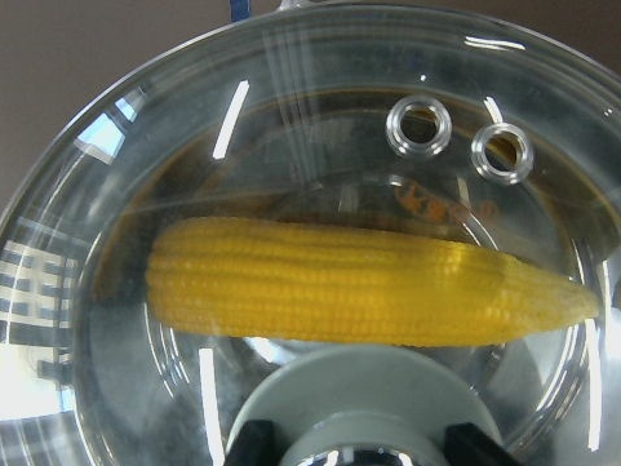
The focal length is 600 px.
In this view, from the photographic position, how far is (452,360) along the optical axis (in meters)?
0.279

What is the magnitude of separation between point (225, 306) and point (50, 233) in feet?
0.222

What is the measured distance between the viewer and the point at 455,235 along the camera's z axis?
0.845ft

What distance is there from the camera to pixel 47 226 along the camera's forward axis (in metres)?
0.192

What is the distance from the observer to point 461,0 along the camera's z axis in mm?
288

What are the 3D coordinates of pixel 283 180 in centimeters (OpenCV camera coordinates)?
(-1.1, -2.1, 24.0)

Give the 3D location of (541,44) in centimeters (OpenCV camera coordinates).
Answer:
(6.8, -5.5, 17.3)

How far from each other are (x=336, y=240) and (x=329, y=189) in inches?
1.09

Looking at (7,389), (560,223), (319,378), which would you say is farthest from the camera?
(560,223)

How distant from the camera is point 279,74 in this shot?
0.193 m

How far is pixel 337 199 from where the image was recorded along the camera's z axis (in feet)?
0.827

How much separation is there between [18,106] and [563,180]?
0.282 m

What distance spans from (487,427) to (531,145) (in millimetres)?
97

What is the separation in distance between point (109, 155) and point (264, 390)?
0.301 ft

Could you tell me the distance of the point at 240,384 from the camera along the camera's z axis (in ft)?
0.902

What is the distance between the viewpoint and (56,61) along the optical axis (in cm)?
32.0

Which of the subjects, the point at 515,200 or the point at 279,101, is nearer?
the point at 279,101

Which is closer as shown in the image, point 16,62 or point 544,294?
point 544,294

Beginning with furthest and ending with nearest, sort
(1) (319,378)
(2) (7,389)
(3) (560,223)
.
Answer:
(3) (560,223) > (2) (7,389) > (1) (319,378)

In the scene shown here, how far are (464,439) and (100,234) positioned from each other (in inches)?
5.28

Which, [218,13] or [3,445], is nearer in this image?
[3,445]

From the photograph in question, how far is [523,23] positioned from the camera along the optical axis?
0.288 meters

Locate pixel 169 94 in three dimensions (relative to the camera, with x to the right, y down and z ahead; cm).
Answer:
(-4.4, -4.4, 18.8)
